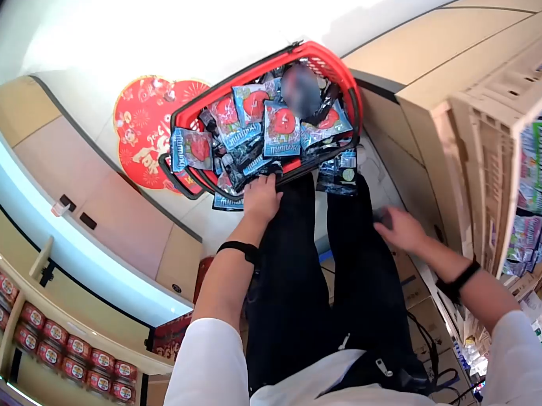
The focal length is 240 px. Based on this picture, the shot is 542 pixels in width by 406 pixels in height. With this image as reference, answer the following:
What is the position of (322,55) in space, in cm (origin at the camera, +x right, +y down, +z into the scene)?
(11.2, -34.6, 48.1)

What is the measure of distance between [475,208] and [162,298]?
101.9 centimetres

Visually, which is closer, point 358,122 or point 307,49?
point 307,49

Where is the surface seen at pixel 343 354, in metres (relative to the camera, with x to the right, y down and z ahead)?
(0.132, 0.298, 0.387)

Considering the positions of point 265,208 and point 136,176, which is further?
point 136,176

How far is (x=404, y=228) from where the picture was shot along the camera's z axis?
0.430m

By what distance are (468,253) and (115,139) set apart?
1.327m

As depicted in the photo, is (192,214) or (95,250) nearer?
(95,250)

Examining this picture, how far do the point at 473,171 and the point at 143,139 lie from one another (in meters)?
1.080

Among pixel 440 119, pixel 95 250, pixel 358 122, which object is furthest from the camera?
pixel 95 250

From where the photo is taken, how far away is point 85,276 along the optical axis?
2.272 ft

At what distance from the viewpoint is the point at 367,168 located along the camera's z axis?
1005mm

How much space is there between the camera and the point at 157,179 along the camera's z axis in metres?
1.009

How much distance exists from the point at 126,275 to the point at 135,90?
2.283ft

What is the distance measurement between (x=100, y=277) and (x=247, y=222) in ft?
2.265

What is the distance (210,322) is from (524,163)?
46.7 cm

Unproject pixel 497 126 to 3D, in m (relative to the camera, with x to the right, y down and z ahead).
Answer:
(0.232, -0.081, 0.157)

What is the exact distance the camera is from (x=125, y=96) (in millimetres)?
777

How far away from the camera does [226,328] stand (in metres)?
0.274

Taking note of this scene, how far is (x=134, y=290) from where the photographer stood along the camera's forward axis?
78.2 centimetres

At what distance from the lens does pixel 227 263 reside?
370 millimetres

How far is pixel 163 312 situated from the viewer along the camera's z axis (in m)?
0.870

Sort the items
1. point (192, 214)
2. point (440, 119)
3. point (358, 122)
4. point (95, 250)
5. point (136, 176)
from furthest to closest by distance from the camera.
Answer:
point (192, 214) → point (136, 176) → point (95, 250) → point (358, 122) → point (440, 119)
